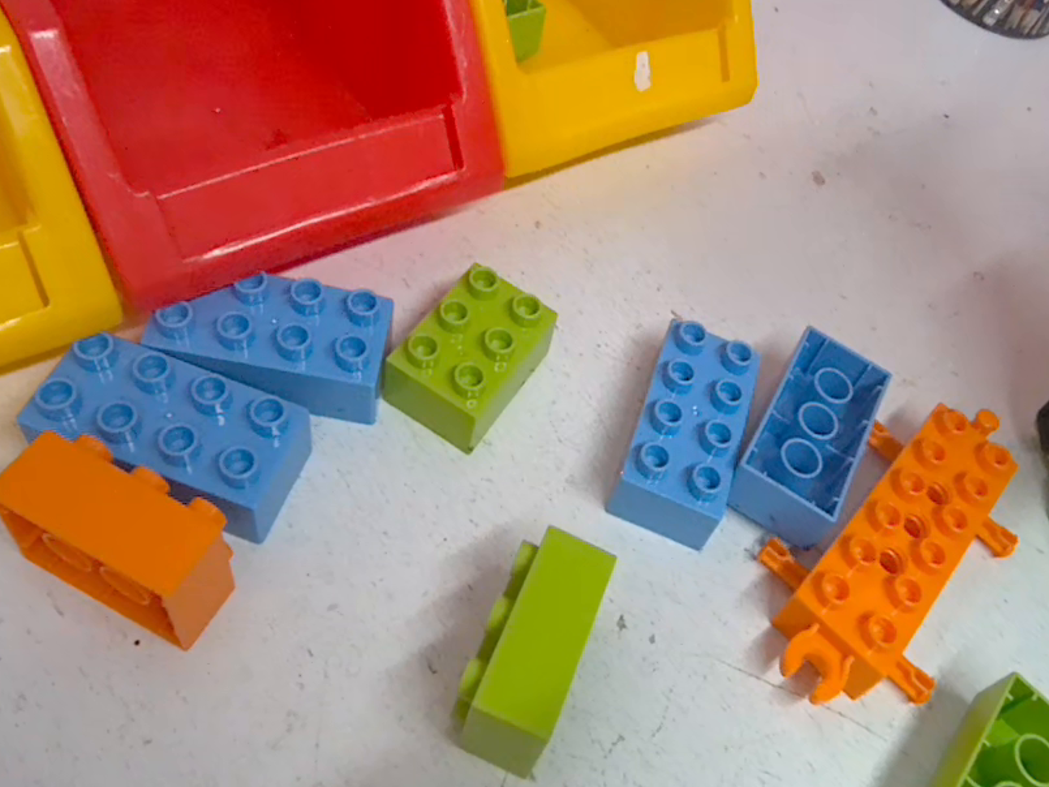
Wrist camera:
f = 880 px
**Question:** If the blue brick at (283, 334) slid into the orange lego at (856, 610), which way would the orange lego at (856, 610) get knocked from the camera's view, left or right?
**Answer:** right

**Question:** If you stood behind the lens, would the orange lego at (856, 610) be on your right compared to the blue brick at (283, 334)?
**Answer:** yes

